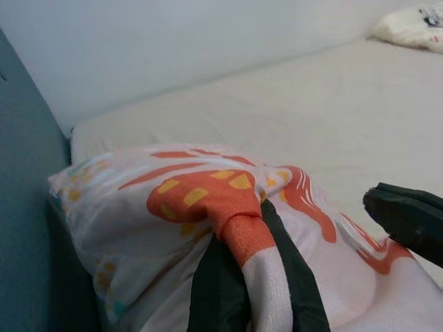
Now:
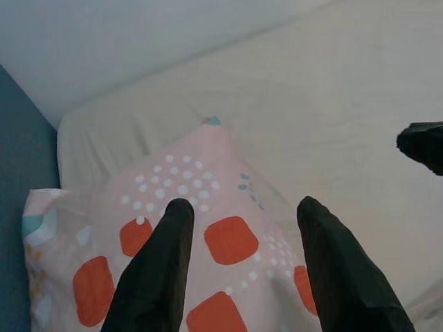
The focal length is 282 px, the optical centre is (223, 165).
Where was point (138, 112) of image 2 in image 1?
[151, 130]
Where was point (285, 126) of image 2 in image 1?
[298, 156]
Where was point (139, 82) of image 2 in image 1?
[151, 101]
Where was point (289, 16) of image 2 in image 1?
[295, 55]
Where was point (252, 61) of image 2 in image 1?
[262, 92]
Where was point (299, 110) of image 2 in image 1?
[310, 141]
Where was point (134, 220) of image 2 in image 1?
hidden
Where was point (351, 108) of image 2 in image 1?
[358, 144]
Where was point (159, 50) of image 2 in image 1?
[174, 73]
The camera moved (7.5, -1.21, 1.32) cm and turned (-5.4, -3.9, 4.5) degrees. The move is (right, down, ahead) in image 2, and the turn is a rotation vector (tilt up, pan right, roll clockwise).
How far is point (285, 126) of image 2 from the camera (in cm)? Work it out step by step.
In image 1: (298, 156)
Lens distortion: small
With the camera's turn undone = (298, 156) rotated by (5.4, 3.9, -4.5) degrees = (318, 122)
Shift in x = 318 - 285 = 33 px
Pixels from centre = 318 - 223 = 95 px
Depth = (focal length × move right - pixels from centre × move ahead) / shift = (282 × 7.5 - 95 × 1.32) / 33 = (2115 - 125.4) / 33 = 1989.6 / 33 = 60.3 cm
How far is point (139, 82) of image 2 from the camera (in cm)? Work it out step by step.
In image 1: (151, 101)
Lens distortion: small
With the camera's turn undone = (151, 101) rotated by (5.4, 3.9, -4.5) degrees = (164, 79)
Shift in x = 164 - 139 = 25 px
Pixels from centre = 164 - 223 = -59 px
Depth = (focal length × move right - pixels from centre × move ahead) / shift = (282 × 7.5 - (-59) × 1.32) / 25 = (2115 - (-77.88)) / 25 = 2192.88 / 25 = 87.7 cm
